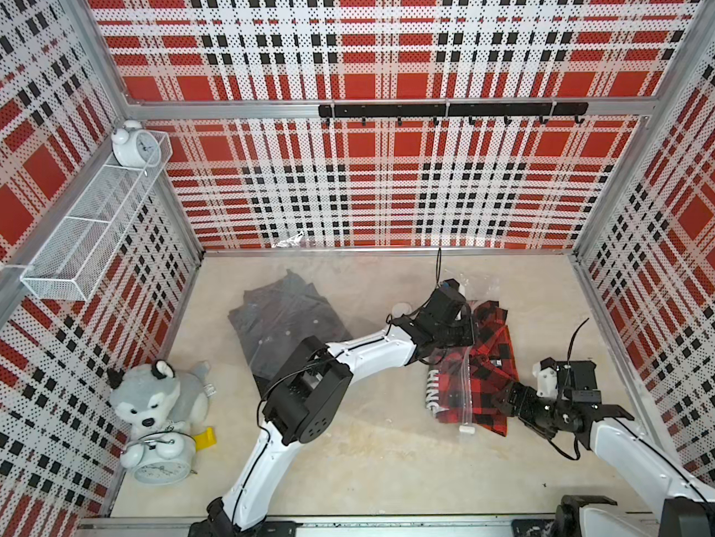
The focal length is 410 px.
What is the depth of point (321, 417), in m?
0.55
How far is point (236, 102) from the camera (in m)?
0.92
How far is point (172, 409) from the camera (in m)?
0.78
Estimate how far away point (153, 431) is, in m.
0.77
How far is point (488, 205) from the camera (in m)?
1.18
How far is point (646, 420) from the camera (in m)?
0.92
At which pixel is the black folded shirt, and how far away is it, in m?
(273, 313), 1.021 m
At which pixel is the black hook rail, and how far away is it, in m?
(398, 111), 0.904 m
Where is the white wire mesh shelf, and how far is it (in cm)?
(74, 258), 70.7 cm
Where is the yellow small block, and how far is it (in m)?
(208, 439), 0.859 m
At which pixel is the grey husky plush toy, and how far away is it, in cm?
(154, 397), 73.9 cm
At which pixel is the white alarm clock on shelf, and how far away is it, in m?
(133, 146), 0.810 m
